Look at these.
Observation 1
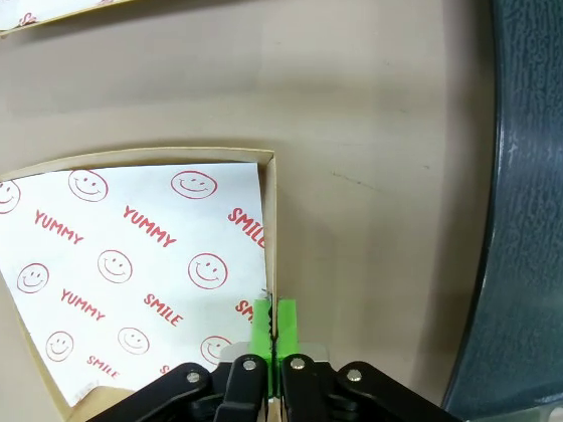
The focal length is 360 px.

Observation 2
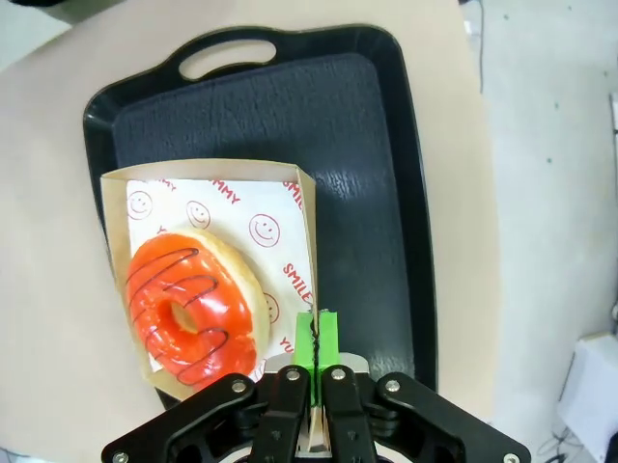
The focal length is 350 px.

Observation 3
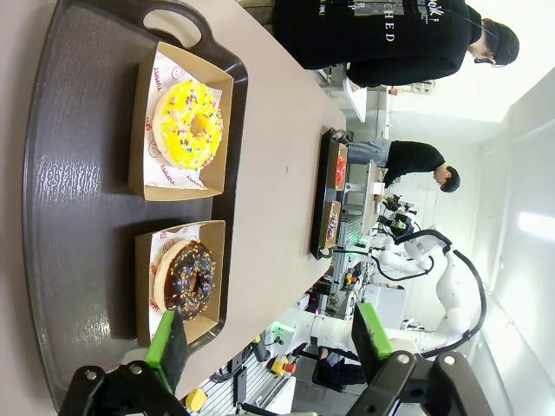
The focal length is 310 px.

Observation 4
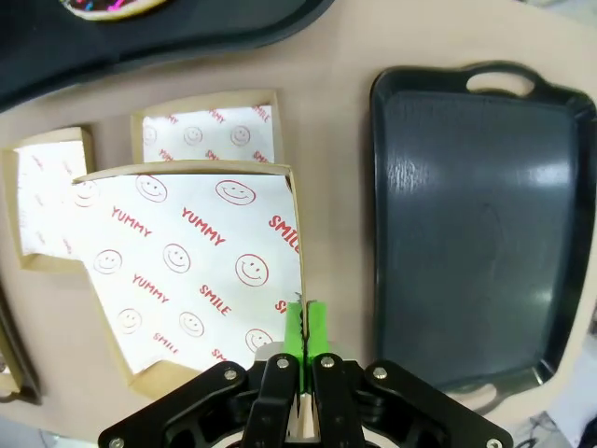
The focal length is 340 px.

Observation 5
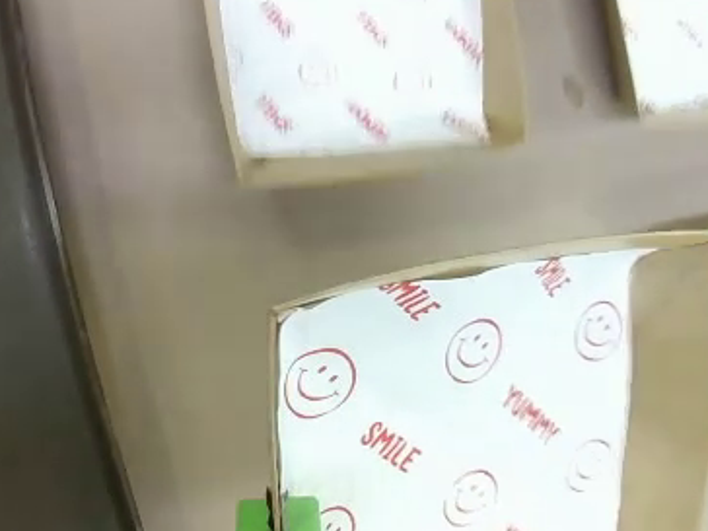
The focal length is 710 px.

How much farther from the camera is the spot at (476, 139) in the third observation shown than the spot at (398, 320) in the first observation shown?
148.3 inches.
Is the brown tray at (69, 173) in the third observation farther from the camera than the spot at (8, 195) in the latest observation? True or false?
False.
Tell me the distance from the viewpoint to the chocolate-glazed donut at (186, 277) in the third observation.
13.0 inches.
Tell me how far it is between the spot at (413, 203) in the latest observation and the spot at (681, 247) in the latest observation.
7.0 inches.
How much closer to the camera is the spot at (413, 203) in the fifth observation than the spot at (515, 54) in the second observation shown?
26.7 inches.
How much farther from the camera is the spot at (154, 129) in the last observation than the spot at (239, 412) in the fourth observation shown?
8.5 inches.
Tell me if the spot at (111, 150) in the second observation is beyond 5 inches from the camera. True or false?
True.
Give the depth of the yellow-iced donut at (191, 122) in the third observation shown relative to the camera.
11.9 inches.
